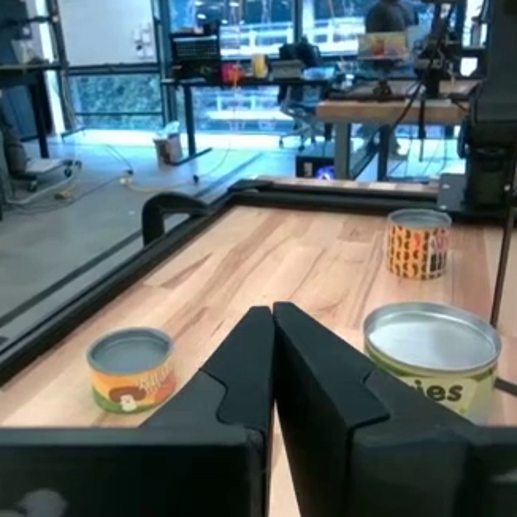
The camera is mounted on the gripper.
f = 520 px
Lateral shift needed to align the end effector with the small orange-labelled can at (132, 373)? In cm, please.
left: 7

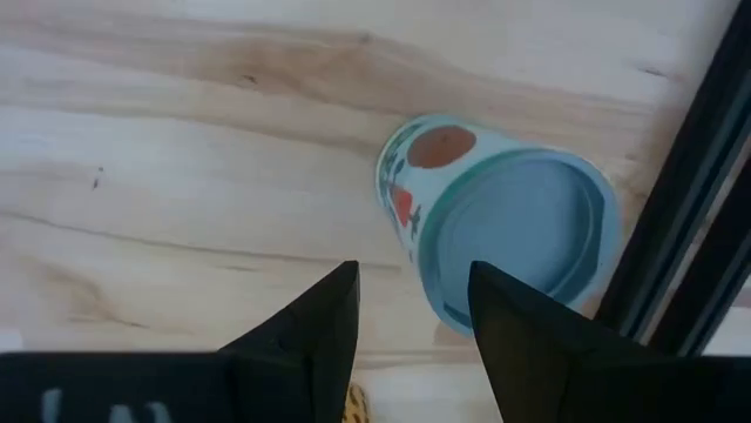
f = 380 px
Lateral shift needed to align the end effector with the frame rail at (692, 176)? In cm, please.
right: 15

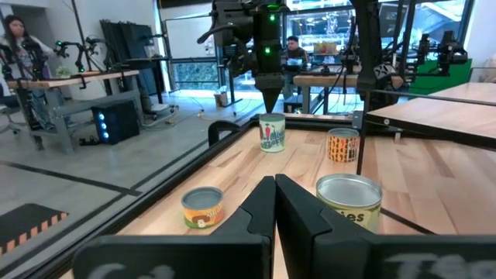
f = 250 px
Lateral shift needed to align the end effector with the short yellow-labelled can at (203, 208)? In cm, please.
left: 8

